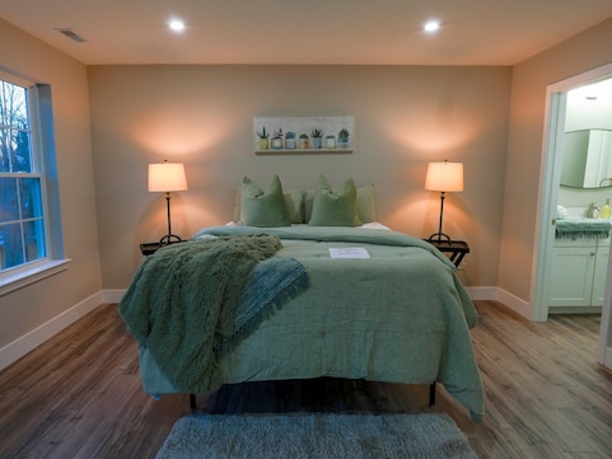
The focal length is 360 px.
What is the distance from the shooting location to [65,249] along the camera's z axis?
310 cm

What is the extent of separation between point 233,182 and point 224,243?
1683 mm

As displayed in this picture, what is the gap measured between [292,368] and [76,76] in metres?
3.31

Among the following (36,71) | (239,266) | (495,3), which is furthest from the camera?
(36,71)

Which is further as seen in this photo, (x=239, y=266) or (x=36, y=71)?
(x=36, y=71)

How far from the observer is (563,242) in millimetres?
3234

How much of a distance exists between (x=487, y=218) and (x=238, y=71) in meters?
2.95

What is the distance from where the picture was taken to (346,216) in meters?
3.14

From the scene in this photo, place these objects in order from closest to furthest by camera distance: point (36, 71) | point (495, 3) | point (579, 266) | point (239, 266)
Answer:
1. point (239, 266)
2. point (495, 3)
3. point (36, 71)
4. point (579, 266)

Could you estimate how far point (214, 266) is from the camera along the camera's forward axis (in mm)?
1776

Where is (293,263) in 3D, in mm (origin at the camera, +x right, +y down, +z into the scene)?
(-65, 174, 1808)

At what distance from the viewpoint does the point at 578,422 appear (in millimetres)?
1861

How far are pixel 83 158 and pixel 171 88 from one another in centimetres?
107

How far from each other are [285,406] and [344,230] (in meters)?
1.20

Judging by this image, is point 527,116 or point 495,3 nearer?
point 495,3

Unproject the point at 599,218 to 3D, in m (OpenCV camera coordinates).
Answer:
(2.96, -0.12, 3.60)

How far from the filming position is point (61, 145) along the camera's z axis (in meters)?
3.05

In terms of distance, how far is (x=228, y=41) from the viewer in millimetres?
2873

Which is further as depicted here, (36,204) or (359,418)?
(36,204)

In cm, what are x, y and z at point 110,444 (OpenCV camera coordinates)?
(-94, 103, 170)

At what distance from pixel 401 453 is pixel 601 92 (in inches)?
152

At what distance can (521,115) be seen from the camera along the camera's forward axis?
11.3 feet

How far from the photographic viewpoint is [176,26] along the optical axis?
2573 millimetres
